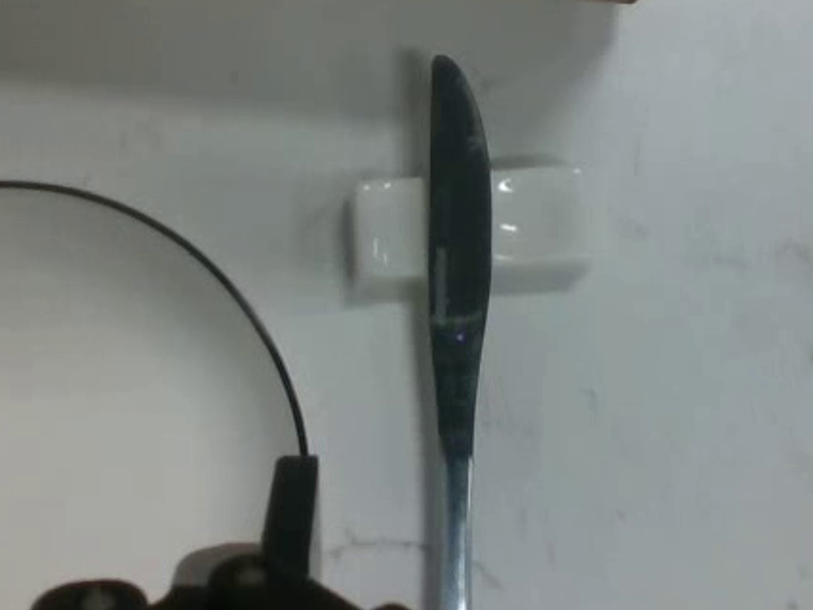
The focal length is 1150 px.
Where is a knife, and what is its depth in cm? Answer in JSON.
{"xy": [457, 241], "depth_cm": 34.2}
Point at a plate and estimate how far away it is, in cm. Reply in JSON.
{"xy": [25, 397], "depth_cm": 35.3}
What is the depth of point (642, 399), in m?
0.35
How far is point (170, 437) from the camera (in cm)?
35.1
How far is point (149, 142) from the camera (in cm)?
37.0
